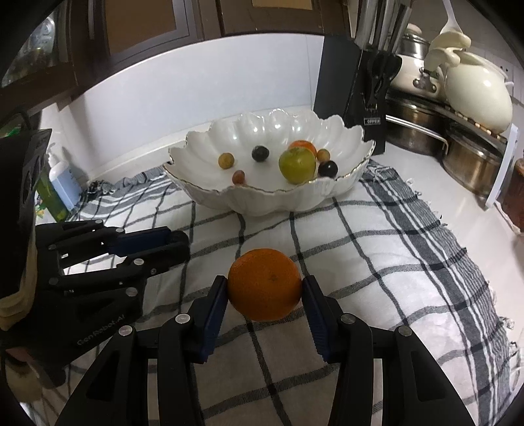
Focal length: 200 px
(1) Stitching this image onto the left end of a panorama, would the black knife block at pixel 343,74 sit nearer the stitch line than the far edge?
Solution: yes
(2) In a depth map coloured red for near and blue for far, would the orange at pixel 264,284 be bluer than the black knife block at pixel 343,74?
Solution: no
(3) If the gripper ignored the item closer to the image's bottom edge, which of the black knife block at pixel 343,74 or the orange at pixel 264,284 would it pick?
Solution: the black knife block
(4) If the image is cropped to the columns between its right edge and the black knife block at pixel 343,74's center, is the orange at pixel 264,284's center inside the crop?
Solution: no
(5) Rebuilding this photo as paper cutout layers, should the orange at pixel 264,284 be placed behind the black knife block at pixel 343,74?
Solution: no
